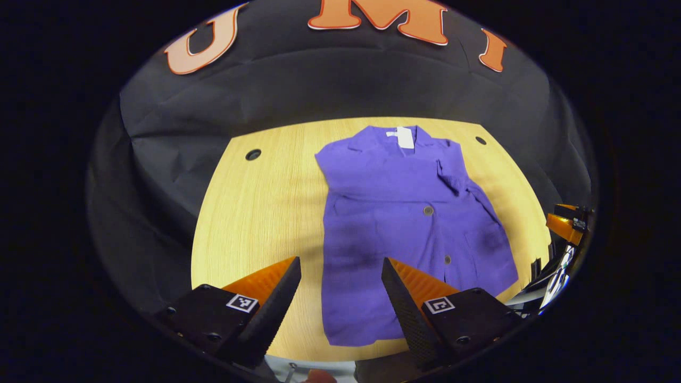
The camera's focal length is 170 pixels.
(1) Find the distance between pixel (399, 274) and the camera. Measure in m. Tell me briefly.
Solution: About 0.105 m from the camera.
(2) Is pixel (284, 275) nearer the camera than pixel (266, 296) is?
Solution: No.
(3) Which is nearest the camera out of pixel (279, 290) and pixel (389, 284)? Tell me briefly.
Solution: Pixel (279, 290), I think.
(4) How far back from the lens is pixel (285, 300) (m)? Tell me briefly.
Solution: 0.094 m.
(5) please estimate depth for pixel (270, 313)
Measure in m. Tell me briefly.
Solution: It's 0.065 m away.
